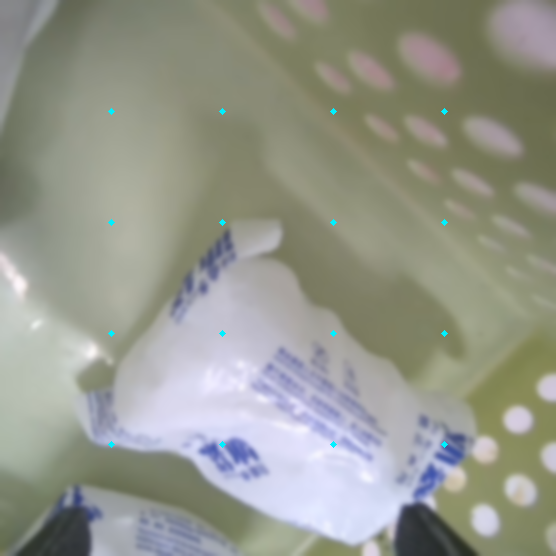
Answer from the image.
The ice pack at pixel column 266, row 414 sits 1 inch from the gripper's fingertips.
